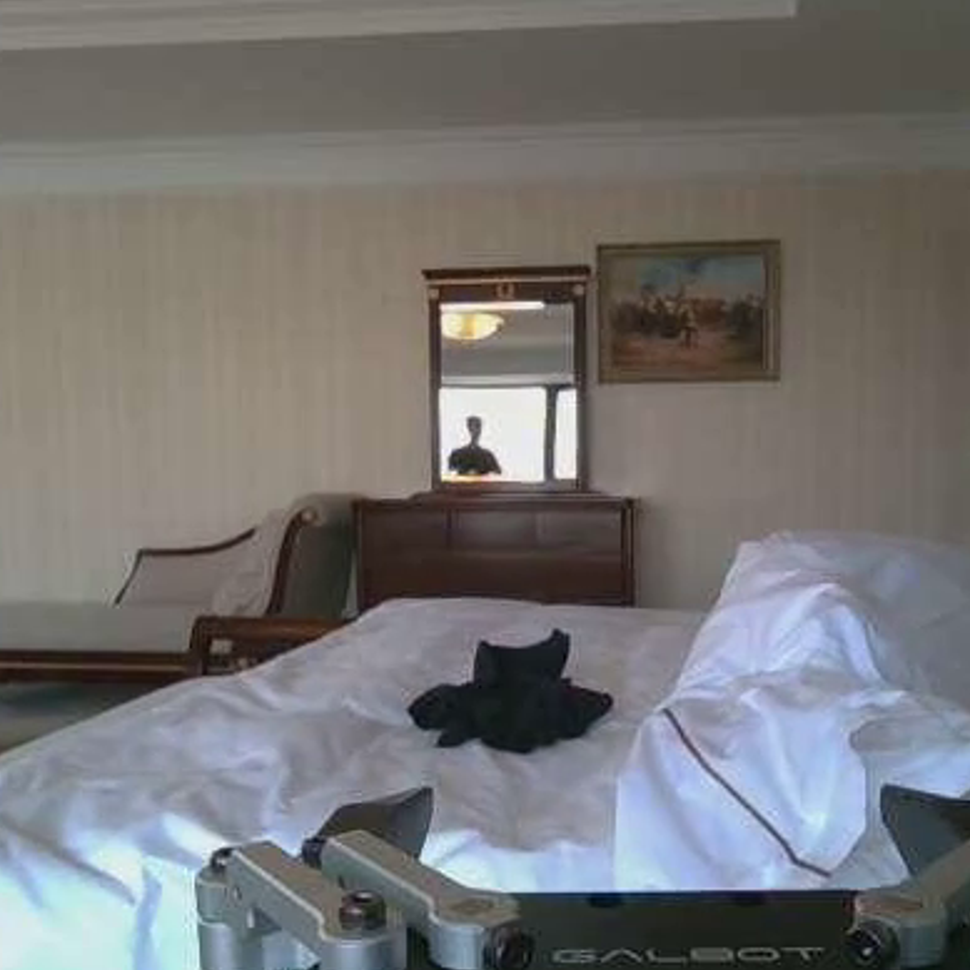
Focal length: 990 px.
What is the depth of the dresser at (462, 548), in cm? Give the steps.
True size ≈ 111.9 cm
Edges: (358, 550), (632, 547)
Size in pixels = sqrt((632 - 358)^2 + (550 - 547)^2) = 274 px
Depth = focal length * true size / size in pixels = 990 * 111.9 / 274 = 404.3 cm
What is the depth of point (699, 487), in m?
4.371
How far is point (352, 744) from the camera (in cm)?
114.3
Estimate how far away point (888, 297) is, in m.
4.236
